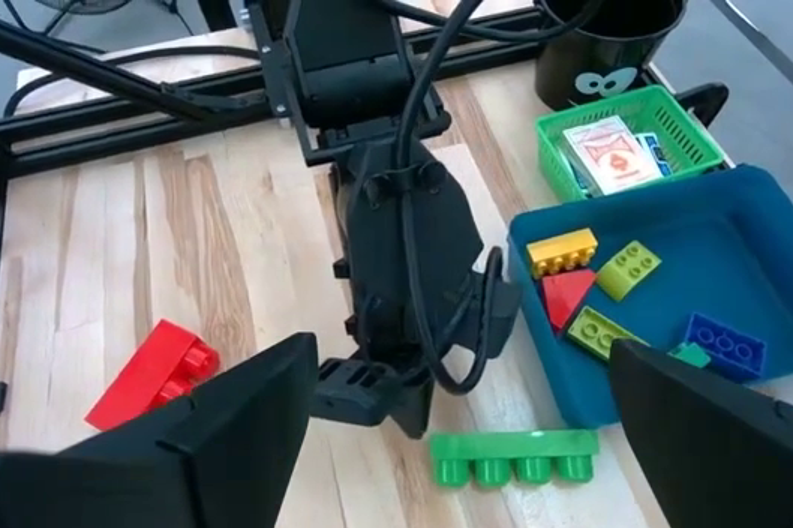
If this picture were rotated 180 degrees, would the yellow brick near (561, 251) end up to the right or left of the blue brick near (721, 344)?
Right.
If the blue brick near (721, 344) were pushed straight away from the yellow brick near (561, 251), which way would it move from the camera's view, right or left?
Right.
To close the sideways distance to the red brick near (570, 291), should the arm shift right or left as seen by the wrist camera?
Right.
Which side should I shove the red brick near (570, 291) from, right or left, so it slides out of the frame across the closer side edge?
Left.
